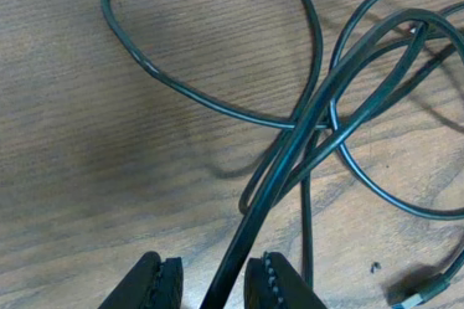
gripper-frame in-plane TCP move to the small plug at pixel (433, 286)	Right: 12cm, down: 10cm
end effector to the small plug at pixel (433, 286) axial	9cm
